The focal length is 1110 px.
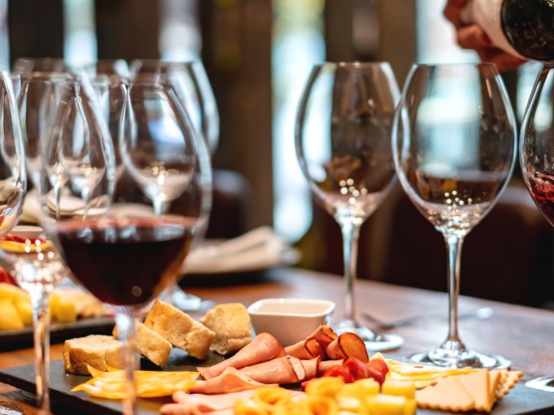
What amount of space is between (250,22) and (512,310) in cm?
243

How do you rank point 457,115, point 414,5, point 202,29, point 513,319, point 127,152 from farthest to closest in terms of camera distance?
point 202,29
point 414,5
point 513,319
point 457,115
point 127,152

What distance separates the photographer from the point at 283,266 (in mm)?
1836

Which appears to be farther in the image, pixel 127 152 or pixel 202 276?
pixel 202 276

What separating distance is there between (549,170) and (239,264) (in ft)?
2.64

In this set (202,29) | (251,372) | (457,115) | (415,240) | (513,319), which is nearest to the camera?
(251,372)

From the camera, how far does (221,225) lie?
2689mm

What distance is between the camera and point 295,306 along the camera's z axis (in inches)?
45.5

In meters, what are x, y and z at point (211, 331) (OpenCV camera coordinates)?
(-0.06, 0.12, 1.08)

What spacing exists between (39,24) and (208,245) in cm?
394

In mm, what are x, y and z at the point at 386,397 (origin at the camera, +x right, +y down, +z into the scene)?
(83, 145, 842)

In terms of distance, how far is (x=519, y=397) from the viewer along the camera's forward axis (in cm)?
92

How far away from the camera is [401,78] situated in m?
3.31

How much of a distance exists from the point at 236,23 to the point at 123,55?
1041 millimetres

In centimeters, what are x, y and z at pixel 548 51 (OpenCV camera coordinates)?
(32, -18, 128)

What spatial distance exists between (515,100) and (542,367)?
1.89 meters

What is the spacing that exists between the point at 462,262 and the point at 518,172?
153cm

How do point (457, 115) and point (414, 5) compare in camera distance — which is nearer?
point (457, 115)

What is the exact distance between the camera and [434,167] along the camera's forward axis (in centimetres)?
117

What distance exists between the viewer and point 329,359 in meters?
1.01

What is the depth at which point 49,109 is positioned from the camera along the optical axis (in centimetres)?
80

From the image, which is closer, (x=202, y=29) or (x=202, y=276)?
(x=202, y=276)

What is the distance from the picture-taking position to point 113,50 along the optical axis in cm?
525
